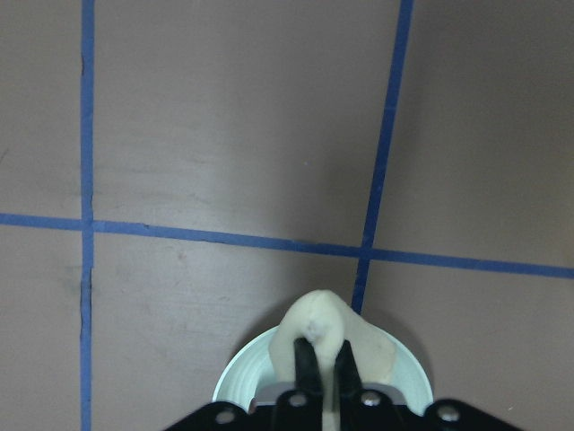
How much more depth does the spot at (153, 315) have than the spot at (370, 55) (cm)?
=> ~4.9 cm
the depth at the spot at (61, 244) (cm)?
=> ~35.8 cm
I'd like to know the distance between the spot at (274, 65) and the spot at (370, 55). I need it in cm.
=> ~7.5 cm
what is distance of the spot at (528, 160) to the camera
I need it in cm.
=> ~34.3 cm
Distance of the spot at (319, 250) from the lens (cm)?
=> ~36.0 cm
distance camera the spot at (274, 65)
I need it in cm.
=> ~32.5 cm
